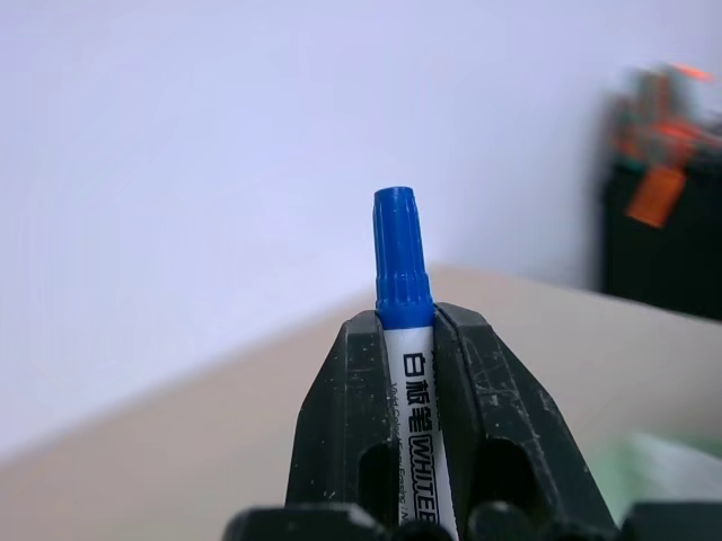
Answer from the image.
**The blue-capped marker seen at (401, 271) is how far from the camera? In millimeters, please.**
around 96 mm

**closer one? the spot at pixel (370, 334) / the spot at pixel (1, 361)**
the spot at pixel (370, 334)

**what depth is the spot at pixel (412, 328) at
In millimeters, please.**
around 92 mm

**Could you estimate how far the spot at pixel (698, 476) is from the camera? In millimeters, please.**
around 331 mm

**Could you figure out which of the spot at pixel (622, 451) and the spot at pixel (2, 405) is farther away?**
the spot at pixel (2, 405)

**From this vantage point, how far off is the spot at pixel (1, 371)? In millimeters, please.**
around 474 mm

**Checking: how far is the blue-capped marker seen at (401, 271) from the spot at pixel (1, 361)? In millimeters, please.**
around 553 mm

